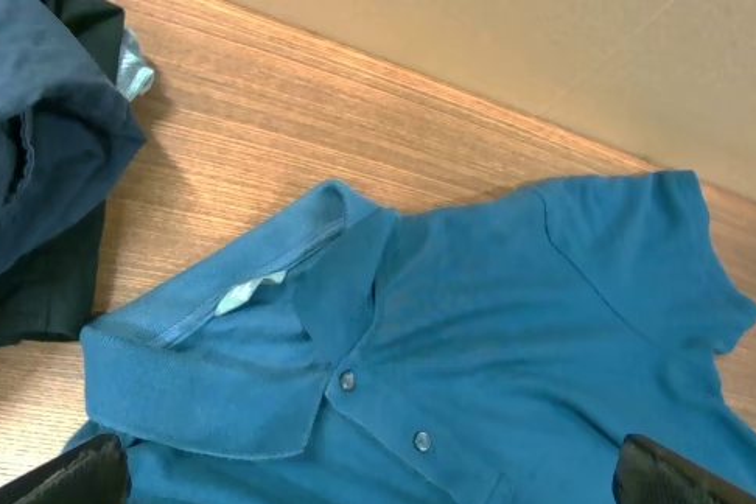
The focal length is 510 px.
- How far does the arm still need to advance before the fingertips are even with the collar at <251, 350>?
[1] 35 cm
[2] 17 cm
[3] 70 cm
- 2
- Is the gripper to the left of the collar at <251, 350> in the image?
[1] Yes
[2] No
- 2
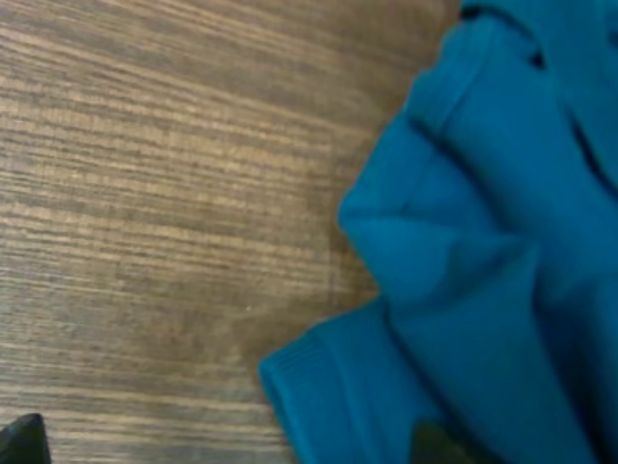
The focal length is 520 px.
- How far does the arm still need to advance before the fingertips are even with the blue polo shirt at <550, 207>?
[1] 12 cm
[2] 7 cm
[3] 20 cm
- 2
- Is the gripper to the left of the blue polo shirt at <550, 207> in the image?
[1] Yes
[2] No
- 1
